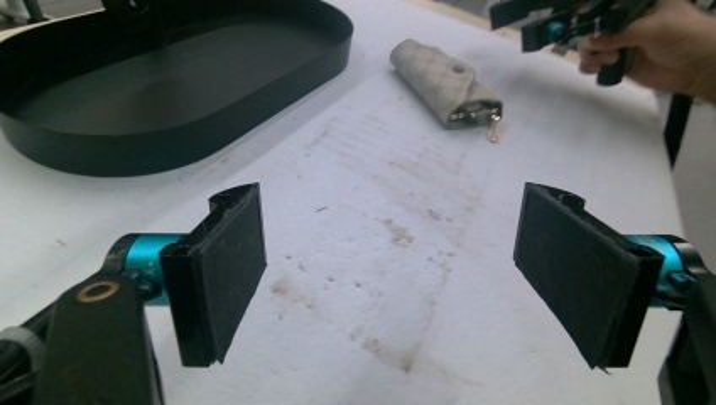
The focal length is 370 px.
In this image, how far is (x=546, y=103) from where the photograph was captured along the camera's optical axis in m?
0.379

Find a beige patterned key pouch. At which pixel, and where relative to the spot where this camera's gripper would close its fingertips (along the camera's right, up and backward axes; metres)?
(444, 83), offset (0.063, 0.108, -0.194)

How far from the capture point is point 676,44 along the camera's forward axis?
0.318m

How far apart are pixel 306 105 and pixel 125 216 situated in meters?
0.157

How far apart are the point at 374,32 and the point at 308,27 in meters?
0.084

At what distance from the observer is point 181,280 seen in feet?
0.230

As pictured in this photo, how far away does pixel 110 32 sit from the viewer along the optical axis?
284 mm

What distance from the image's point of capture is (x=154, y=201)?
0.202 m

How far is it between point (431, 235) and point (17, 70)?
290 millimetres

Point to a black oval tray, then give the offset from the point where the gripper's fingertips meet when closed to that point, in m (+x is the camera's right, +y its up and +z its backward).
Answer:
[102,144], offset (-0.145, 0.038, -0.079)

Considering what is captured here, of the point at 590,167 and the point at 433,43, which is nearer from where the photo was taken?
the point at 590,167

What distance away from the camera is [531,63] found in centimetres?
45.2

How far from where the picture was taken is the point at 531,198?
0.102m

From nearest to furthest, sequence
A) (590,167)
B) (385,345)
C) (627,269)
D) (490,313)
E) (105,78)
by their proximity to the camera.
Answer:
(627,269) < (385,345) < (490,313) < (105,78) < (590,167)

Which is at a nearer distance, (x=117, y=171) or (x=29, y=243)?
(x=29, y=243)

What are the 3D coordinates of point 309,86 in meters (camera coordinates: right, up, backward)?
(-0.040, 0.096, -0.305)

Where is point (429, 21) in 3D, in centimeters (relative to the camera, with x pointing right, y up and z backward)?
(9.8, 24.8, -49.9)

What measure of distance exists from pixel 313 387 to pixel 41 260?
0.138 m

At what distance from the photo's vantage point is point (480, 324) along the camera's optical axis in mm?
184
